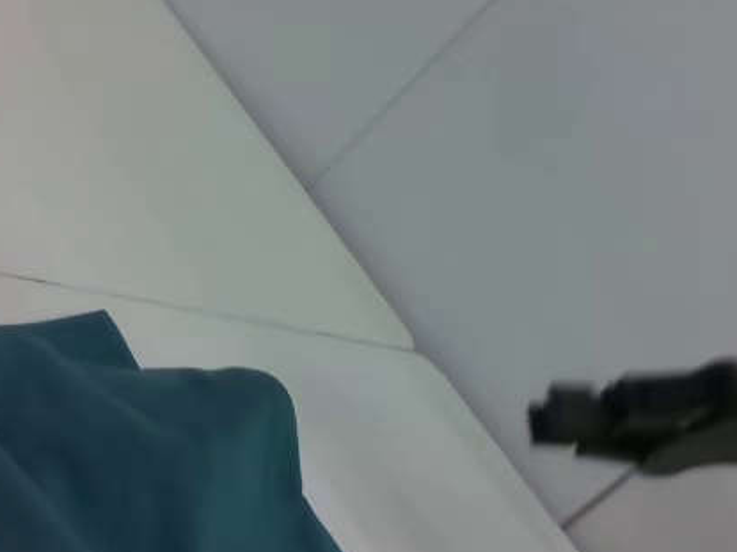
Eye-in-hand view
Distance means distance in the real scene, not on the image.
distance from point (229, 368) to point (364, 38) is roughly 0.502 meters
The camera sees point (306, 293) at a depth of 0.811 meters.
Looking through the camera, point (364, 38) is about 0.995 meters away.
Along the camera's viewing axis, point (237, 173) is 0.888 meters out.
